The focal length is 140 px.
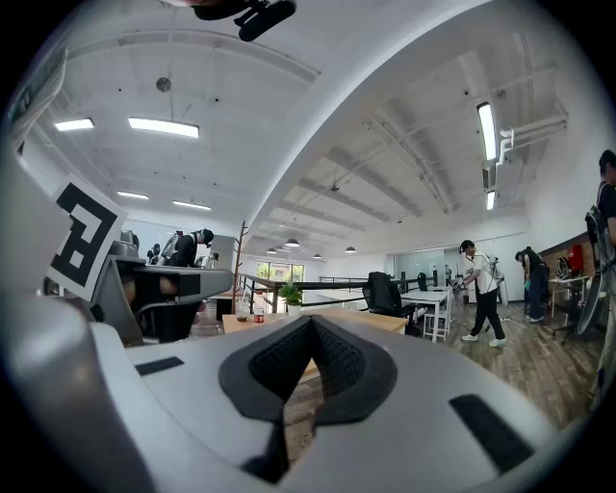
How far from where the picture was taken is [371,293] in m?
1.904

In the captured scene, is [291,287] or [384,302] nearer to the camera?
[291,287]

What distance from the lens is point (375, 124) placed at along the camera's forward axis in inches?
70.46

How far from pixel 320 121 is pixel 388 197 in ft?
14.738

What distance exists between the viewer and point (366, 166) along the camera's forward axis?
10.275ft

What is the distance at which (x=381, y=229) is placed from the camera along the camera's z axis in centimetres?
642.2

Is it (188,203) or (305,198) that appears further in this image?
(305,198)

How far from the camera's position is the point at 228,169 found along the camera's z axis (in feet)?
11.361

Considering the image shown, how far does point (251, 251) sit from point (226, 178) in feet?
12.847

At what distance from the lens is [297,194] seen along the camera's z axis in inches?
187.31

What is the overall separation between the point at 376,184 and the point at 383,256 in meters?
3.463

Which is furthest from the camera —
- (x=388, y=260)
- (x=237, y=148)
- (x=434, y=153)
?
(x=388, y=260)

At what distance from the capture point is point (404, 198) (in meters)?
4.310

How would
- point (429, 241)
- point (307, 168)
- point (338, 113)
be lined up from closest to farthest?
point (338, 113) → point (307, 168) → point (429, 241)

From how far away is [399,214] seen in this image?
563.1 cm

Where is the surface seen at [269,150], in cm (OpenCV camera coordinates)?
(-90.7, -213.6, 289.2)

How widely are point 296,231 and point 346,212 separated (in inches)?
109.51

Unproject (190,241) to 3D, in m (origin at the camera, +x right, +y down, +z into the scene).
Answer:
(-1.670, -0.058, 1.694)

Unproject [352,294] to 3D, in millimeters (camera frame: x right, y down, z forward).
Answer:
(2309, 2654, 7533)

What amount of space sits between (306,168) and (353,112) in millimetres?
711

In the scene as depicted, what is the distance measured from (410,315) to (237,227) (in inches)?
261.09

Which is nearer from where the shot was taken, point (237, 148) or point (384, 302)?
point (384, 302)

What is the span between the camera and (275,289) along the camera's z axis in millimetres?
1325
